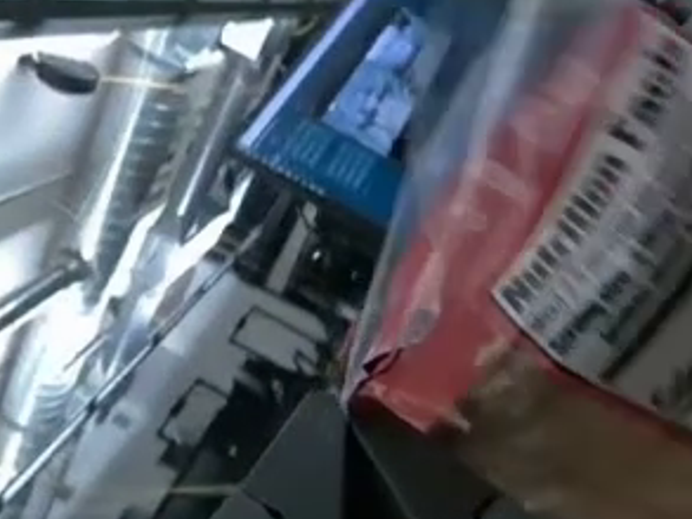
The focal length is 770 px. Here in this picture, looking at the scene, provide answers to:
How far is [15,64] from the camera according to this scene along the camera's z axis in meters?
3.238

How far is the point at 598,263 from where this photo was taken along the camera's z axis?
11.6cm

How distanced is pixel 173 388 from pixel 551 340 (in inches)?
209.11

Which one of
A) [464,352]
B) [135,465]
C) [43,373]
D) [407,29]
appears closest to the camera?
[464,352]

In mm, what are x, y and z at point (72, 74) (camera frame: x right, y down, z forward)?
(-1304, -879, 3550)

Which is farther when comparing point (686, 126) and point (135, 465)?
point (135, 465)

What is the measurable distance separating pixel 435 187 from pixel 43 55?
3.708 meters

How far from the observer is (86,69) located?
3.631 metres

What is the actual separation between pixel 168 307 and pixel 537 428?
5.245 m

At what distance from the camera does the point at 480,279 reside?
0.116 metres

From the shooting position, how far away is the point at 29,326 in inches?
168.68

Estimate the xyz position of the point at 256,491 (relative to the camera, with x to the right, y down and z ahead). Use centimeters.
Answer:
(-0.9, 2.3, 7.4)

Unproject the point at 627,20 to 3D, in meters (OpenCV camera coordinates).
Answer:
(0.041, -0.035, 0.119)

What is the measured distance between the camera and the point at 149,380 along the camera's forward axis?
5189 millimetres

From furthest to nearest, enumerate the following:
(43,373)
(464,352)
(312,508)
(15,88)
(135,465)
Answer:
1. (135,465)
2. (43,373)
3. (15,88)
4. (464,352)
5. (312,508)

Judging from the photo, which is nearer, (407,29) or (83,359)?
(407,29)

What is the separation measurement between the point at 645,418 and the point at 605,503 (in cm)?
1.5

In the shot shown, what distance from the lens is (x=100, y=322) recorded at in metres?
4.712

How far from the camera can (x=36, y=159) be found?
12.500 ft

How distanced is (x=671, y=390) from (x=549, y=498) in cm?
2.5

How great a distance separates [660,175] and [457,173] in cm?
2.9

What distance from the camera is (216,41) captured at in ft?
14.655
